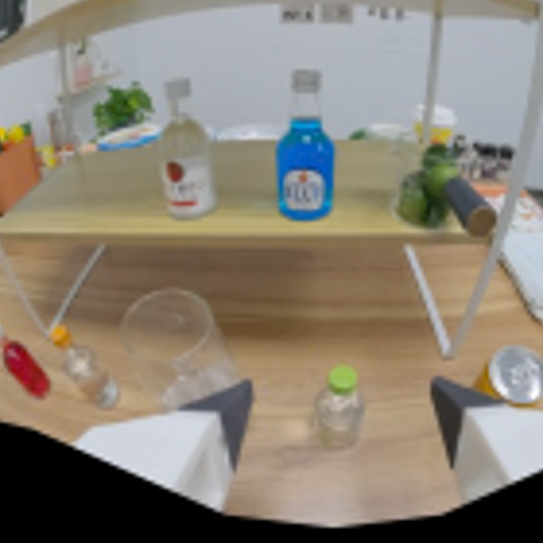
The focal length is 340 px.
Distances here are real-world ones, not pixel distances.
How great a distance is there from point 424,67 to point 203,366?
206.5 centimetres

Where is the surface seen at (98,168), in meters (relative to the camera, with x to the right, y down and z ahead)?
(-0.207, -0.109, 0.346)

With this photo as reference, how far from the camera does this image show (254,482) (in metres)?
0.237

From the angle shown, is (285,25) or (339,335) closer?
(339,335)

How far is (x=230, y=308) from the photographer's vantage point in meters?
0.393

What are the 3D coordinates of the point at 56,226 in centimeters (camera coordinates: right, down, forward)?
(-19.2, -3.0, 25.1)

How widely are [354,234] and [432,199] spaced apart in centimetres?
5.8

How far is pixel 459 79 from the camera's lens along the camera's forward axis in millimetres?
1577

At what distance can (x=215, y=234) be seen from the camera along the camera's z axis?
0.750ft

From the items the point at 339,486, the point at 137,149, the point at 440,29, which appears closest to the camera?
the point at 339,486

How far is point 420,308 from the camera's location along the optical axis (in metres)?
0.367

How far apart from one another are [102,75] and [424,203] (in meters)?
1.658

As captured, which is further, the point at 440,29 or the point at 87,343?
the point at 87,343

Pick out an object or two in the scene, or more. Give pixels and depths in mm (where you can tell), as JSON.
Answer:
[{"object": "wooden table", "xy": [308, 300], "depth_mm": 395}, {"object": "blue bottle", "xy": [304, 149], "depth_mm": 200}, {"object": "red label", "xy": [188, 157], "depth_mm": 212}, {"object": "empty clear glass", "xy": [172, 339]}, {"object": "shelf", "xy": [257, 215], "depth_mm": 242}, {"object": "green cap", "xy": [343, 378], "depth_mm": 200}]

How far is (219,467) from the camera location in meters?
0.096

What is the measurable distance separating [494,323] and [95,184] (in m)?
0.468

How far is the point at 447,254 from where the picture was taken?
0.436m

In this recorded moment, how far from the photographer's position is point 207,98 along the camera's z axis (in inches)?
72.36
